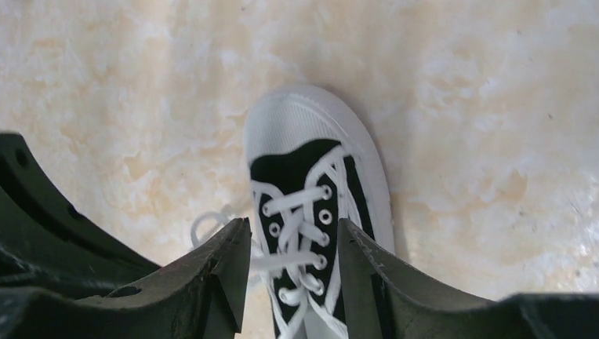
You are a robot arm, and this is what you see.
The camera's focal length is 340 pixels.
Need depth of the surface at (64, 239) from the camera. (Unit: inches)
5.5 inches.
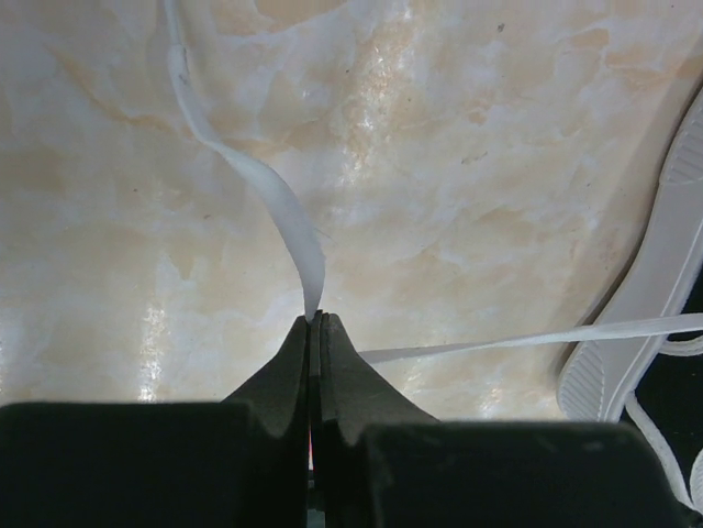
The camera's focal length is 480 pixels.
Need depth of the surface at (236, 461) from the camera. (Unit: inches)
1.2 inches.
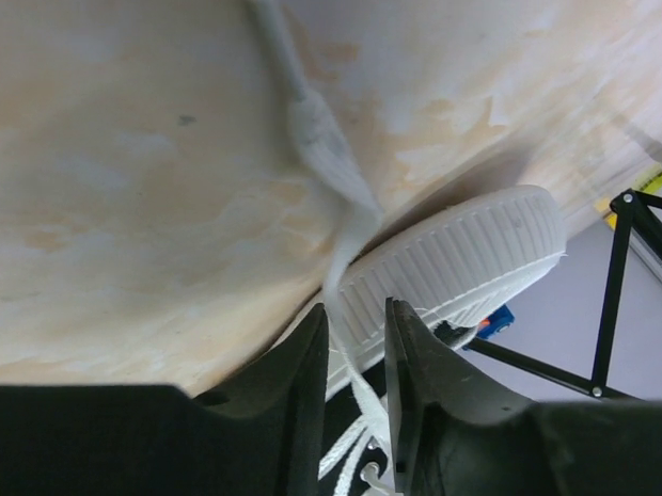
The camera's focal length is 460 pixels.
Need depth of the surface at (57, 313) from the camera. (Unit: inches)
3.7 inches.
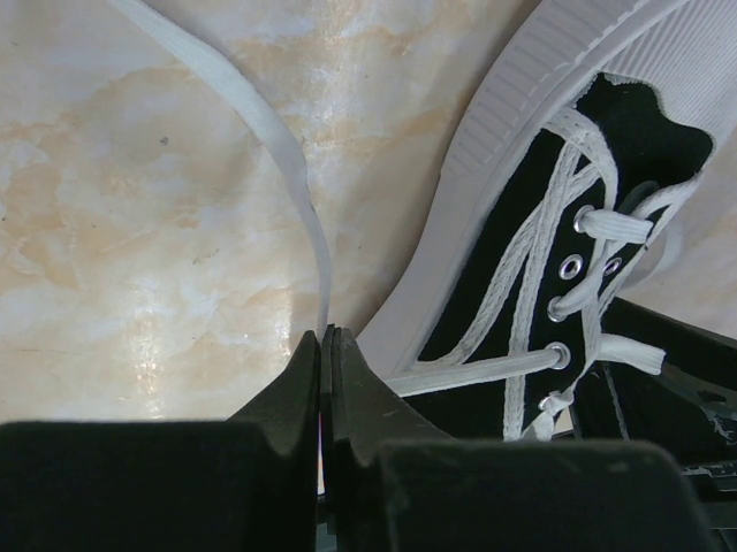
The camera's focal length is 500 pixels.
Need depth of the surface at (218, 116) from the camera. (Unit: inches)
5.6 inches.
